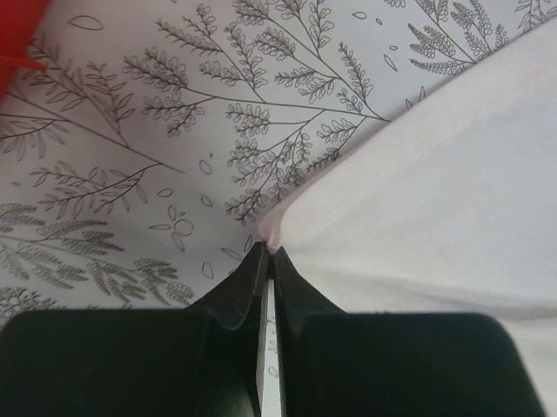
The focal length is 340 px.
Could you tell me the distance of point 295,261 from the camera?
163mm

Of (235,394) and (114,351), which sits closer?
(114,351)

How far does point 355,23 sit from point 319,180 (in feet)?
0.222

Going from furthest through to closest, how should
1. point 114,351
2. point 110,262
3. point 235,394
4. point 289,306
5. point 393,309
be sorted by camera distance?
point 393,309, point 110,262, point 289,306, point 235,394, point 114,351

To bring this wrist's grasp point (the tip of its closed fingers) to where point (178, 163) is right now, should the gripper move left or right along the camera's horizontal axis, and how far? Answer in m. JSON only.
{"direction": "left", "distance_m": 0.038}

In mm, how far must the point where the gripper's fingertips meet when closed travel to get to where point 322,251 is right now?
29

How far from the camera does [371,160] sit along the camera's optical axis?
0.513 feet

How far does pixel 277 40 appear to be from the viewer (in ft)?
0.454

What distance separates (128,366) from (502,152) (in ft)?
0.620

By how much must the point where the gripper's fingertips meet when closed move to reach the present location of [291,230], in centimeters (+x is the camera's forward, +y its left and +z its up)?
(1.0, -1.0, 0.9)

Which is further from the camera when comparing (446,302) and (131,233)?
(446,302)

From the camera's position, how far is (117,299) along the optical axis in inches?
6.24

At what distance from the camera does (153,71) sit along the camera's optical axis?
0.440ft

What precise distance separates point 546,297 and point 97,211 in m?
0.245

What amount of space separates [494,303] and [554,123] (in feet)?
0.326

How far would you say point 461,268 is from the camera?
0.585 feet

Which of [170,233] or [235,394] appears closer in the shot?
[235,394]

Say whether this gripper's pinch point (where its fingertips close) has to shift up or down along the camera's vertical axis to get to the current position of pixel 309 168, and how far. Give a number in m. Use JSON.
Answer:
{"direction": "up", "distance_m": 0.038}

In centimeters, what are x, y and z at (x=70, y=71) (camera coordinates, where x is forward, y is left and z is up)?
(12.9, 7.7, 5.4)

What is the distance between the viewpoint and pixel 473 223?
0.172 metres

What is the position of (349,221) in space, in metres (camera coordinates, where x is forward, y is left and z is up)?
(0.161, -0.037, -0.005)

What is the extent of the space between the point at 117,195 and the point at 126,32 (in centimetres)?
6.4

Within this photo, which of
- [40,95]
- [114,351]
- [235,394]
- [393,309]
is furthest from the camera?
[393,309]

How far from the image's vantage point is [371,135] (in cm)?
15.7

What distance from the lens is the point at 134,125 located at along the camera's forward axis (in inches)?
5.45

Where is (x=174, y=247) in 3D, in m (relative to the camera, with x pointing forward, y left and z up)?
(0.156, 0.044, -0.016)

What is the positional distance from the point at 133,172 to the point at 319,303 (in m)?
0.100
